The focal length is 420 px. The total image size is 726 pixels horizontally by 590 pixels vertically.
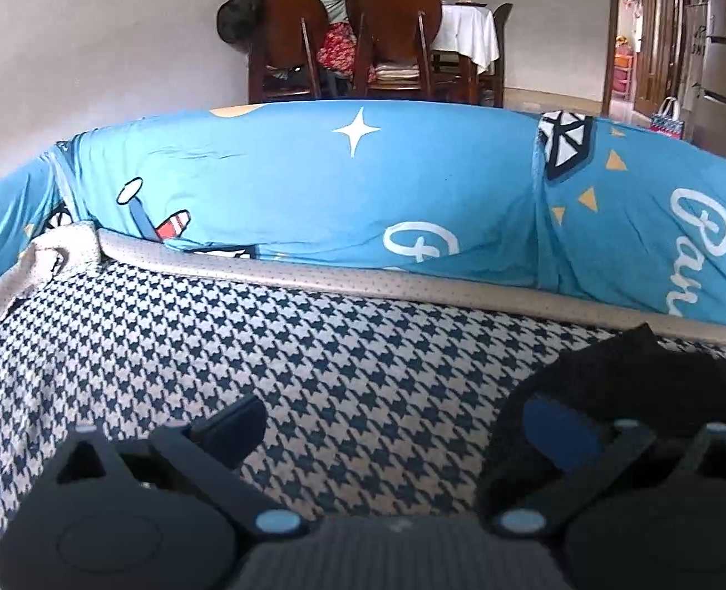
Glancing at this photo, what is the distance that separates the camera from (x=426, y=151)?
377 mm

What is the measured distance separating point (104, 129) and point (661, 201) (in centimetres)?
73.2

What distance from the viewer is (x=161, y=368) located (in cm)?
35.2

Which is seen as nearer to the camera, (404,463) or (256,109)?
(404,463)

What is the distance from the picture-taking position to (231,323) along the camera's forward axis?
0.392 m

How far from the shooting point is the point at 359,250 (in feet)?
1.415

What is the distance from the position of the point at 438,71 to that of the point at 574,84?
2473 millimetres

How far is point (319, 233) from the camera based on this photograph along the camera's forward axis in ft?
1.445

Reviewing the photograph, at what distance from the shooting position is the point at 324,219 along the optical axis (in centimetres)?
43.3

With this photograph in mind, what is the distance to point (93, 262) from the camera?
480mm

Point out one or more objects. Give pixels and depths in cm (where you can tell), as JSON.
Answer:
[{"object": "black garment", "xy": [663, 397]}, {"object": "houndstooth sofa seat", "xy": [291, 363], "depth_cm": 34.5}, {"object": "blue cartoon-print cover", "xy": [335, 185], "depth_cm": 41.8}, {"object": "fridge", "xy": [725, 52]}]

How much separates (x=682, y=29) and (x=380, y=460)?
3.987 meters

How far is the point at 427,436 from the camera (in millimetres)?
279

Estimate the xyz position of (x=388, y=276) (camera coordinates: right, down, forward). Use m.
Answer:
(0.025, -0.018, 0.413)

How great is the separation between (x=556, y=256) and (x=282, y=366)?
0.884ft

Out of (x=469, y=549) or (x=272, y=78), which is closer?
(x=469, y=549)

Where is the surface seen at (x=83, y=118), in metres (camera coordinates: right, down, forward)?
(-0.817, -0.504, 0.913)
